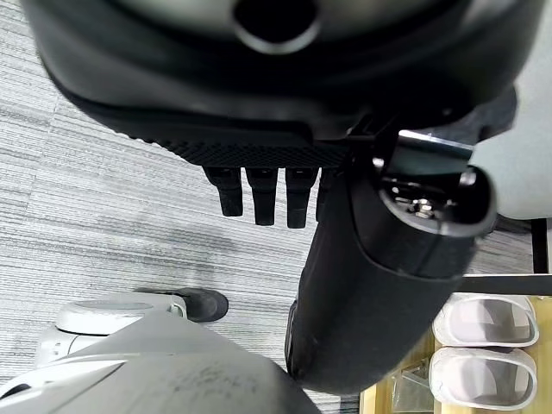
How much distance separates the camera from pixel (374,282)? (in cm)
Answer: 6.6 centimeters.
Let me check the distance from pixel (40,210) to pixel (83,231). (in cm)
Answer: 7.9 centimeters.
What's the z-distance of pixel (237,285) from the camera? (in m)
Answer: 0.568 meters.
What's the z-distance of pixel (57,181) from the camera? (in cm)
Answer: 48.3 centimeters.
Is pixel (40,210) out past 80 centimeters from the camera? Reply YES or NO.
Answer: NO.
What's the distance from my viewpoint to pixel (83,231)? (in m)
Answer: 0.489 meters.
